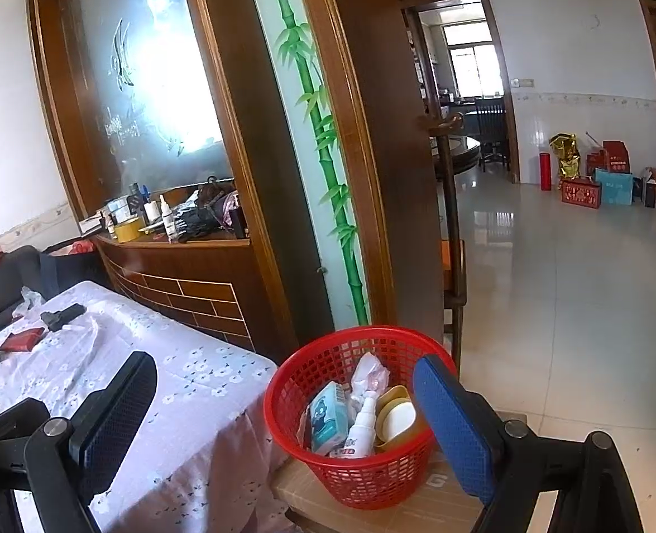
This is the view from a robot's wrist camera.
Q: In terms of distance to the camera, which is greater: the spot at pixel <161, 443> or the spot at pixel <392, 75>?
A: The spot at pixel <392, 75>.
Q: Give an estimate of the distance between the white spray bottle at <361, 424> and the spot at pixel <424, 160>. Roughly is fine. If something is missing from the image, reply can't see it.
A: 51 centimeters.
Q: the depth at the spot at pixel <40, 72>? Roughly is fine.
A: 110 centimeters.
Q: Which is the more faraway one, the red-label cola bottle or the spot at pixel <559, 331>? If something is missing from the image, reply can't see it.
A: can't see it
